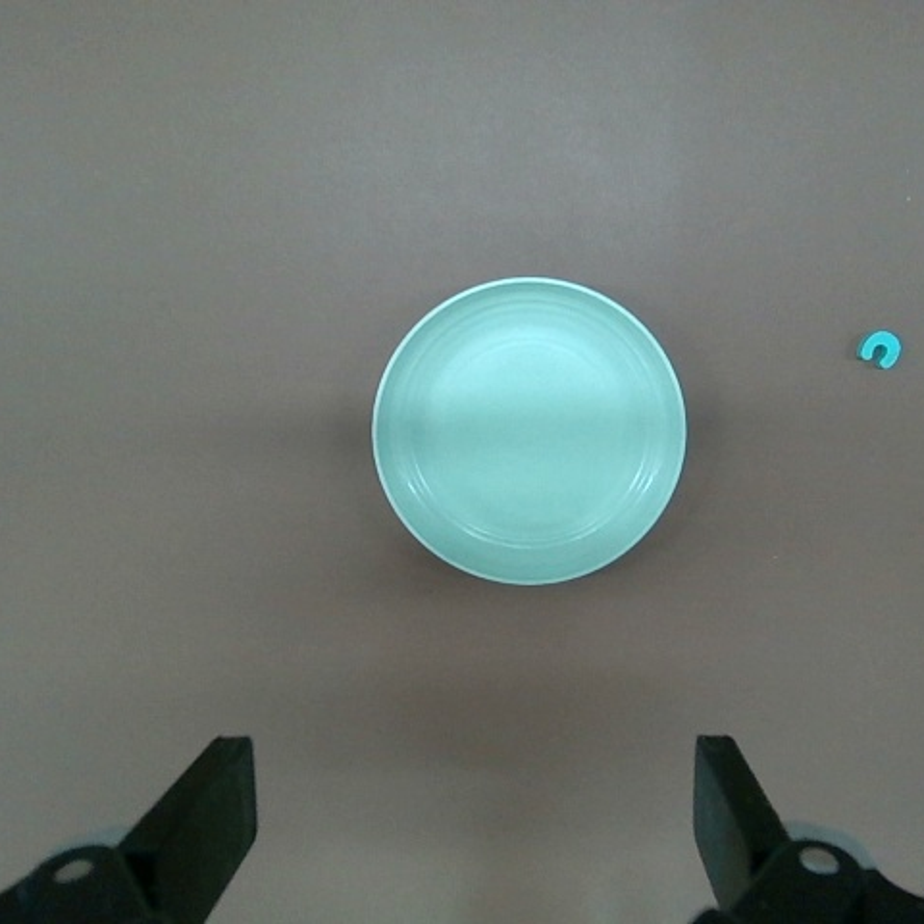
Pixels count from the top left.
> Tell me the width of the green plate in the real world. (Unit: cm)
19.5 centimetres
